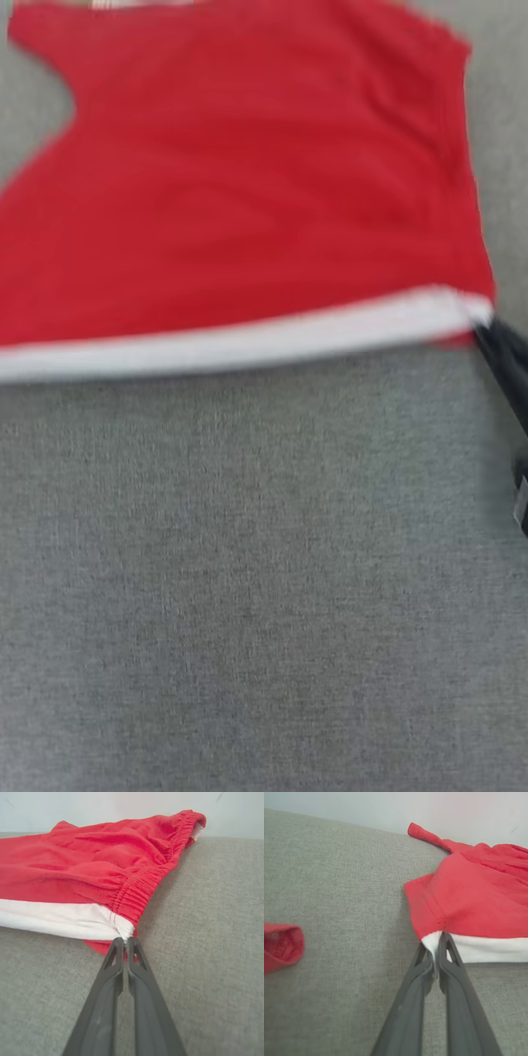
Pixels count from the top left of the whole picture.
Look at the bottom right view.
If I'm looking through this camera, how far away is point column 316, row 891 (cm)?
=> approx. 15.8 centimeters
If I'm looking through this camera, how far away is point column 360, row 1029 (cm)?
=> approx. 10.6 centimeters
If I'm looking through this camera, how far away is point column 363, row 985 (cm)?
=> approx. 11.9 centimeters
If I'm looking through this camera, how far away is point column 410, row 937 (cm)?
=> approx. 14.5 centimeters
